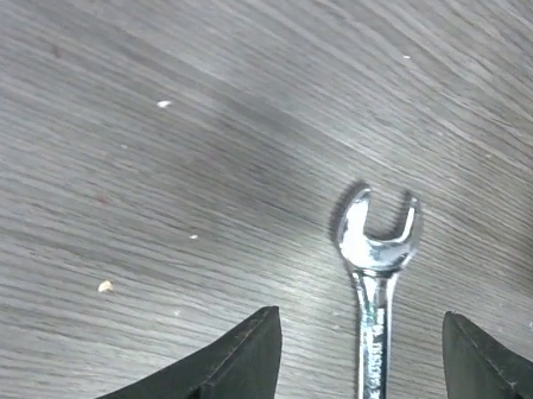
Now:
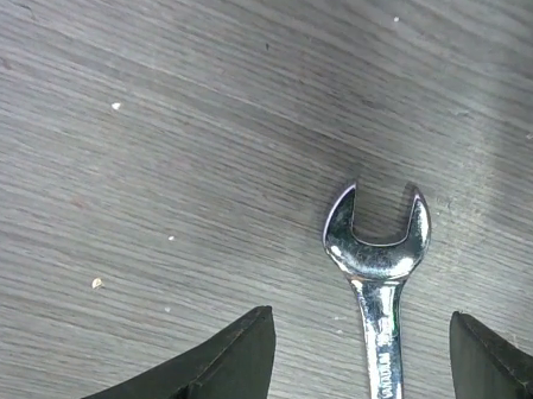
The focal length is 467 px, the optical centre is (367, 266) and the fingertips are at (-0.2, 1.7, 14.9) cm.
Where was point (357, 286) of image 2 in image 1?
[359, 282]
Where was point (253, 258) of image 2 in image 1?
[269, 256]
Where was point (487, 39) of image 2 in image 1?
[466, 80]
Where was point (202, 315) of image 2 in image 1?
[211, 317]
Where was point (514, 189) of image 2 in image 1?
[476, 196]
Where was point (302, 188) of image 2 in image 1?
[321, 190]
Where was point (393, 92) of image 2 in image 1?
[399, 113]
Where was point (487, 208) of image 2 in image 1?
[457, 211]
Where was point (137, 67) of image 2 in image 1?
[192, 70]
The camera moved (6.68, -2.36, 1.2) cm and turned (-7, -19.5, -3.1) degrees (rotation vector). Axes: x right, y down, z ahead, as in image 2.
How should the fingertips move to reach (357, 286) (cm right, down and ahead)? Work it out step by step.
In image 1: (359, 282)
Lens distortion: small
With the camera's turn undone = (359, 282) rotated by (7, 19.5, 3.1) degrees = (524, 228)
Disparity in x = 524 - 357 = 167 px
Pixels from centre = 524 - 367 = 157 px
Depth = (focal length * move right - pixels from centre * move ahead) / disparity = (467 * 6.68 - 157 * 1.2) / 167 = (3119.56 - 188.4) / 167 = 2931.16 / 167 = 17.6 cm
Right of the camera = (x - centre x) * depth / focal length = (357 - 367) * 17.6 / 467 = -0.4 cm
Down from the camera = (y - centre y) * depth / focal length = (286 - 266) * 17.6 / 467 = 0.8 cm
Offset = (right, down, depth) - fingertips = (-0.4, 0.8, 17.6) - (-0.2, 1.7, 14.9) = (-0.2, -0.9, 2.7) cm
Between the fingers? no
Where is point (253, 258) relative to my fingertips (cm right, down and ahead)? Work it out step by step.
In image 1: (269, 256)
Lens distortion: small
With the camera's turn undone = (269, 256) rotated by (7, 19.5, 3.1) degrees = (432, 197)
Disparity in x = 432 - 253 = 179 px
Pixels from centre = 432 - 367 = 65 px
Depth = (focal length * move right - pixels from centre * move ahead) / disparity = (467 * 6.68 - 65 * 1.2) / 179 = (3119.56 - 78) / 179 = 3041.56 / 179 = 17.0 cm
Right of the camera = (x - centre x) * depth / focal length = (253 - 367) * 17.0 / 467 = -4.1 cm
Down from the camera = (y - centre y) * depth / focal length = (258 - 266) * 17.0 / 467 = -0.3 cm
Offset = (right, down, depth) - fingertips = (-4.1, -0.3, 17.0) - (-0.2, 1.7, 14.9) = (-3.9, -2.0, 2.1) cm
Between the fingers? no
